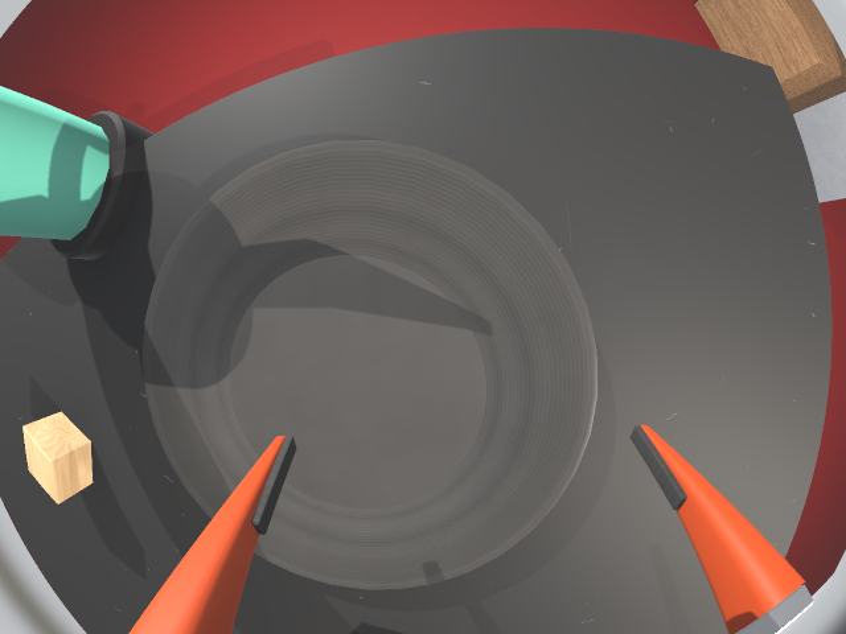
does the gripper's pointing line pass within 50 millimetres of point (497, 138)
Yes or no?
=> no
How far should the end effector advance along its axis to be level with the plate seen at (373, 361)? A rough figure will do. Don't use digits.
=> fifty-one millimetres
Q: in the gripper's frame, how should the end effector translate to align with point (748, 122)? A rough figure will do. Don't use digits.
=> right: one hundred ninety-six millimetres and up: one hundred thirty-three millimetres
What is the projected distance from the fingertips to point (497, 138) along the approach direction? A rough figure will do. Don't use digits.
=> eighty-six millimetres
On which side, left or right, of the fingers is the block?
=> left
